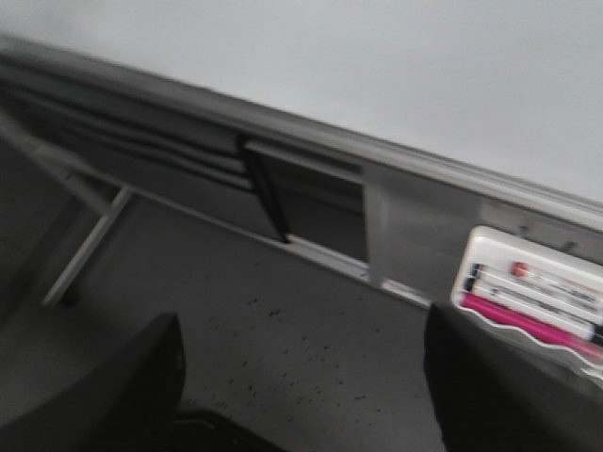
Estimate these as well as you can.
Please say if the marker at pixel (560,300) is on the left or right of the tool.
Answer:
right
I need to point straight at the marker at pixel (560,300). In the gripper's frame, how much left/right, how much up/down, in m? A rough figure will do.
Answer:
right 0.23 and down 0.14
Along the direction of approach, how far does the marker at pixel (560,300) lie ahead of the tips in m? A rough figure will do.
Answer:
0.26
